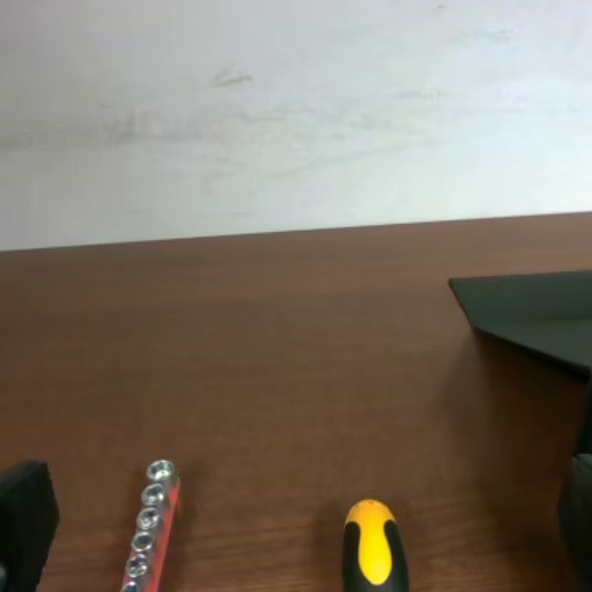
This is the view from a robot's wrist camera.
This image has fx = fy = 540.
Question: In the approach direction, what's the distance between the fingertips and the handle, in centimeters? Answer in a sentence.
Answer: The handle is 9.1 centimeters ahead.

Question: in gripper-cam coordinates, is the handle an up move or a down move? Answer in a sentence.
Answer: The answer is down.

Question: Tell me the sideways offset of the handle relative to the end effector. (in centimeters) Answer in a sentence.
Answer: My estimate is 2.8 centimeters to the right.

